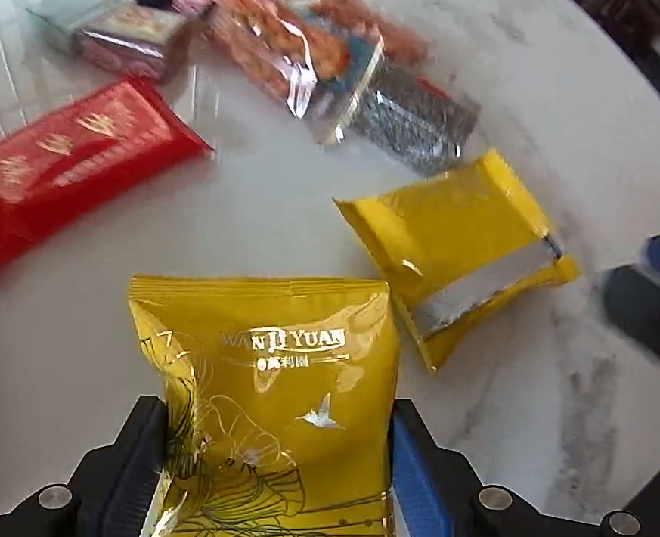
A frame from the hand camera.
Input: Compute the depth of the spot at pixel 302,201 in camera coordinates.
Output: The spot at pixel 302,201 sits 195 mm from the camera.
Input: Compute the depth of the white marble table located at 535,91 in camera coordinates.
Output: The white marble table located at 535,91 sits 302 mm from the camera.
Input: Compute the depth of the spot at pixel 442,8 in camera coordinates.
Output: The spot at pixel 442,8 sits 326 mm from the camera.
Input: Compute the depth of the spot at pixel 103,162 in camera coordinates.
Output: The spot at pixel 103,162 sits 165 mm from the camera.
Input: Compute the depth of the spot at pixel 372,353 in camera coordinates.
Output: The spot at pixel 372,353 sits 103 mm from the camera.
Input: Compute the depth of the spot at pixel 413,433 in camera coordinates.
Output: The spot at pixel 413,433 sits 96 mm from the camera.
